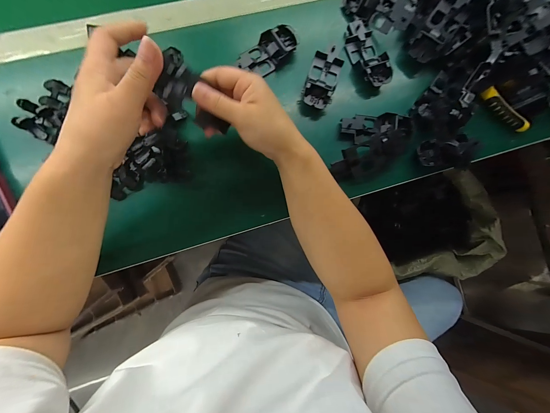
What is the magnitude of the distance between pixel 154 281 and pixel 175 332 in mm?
814

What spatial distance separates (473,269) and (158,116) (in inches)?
29.50

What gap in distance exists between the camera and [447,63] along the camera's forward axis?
1.147 feet

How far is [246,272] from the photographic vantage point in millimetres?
488

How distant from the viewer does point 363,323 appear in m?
0.27

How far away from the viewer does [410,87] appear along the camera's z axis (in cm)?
35.8

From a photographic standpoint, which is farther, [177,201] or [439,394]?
[177,201]

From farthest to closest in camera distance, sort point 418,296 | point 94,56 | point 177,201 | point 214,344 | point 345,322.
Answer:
point 418,296 → point 177,201 → point 345,322 → point 214,344 → point 94,56

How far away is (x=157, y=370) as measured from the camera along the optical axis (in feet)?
0.68

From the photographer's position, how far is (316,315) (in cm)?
38.9

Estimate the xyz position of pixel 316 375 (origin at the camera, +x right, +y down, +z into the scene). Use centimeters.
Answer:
(4.1, 16.6, 23.1)

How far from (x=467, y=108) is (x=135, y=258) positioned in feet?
1.56

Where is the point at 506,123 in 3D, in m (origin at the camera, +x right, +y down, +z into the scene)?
(0.340, -0.122, 0.345)

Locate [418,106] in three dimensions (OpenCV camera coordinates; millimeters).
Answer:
(205, -143, 336)

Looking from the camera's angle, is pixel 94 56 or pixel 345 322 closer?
pixel 94 56

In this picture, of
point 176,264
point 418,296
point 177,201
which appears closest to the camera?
point 177,201

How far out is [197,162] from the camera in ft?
1.05

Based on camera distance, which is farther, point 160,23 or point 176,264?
point 176,264

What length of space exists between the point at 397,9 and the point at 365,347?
0.43m

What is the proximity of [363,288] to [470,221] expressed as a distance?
483mm

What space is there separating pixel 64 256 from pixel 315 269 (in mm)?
274

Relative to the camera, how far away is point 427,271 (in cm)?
58.9

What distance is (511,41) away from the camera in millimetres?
310
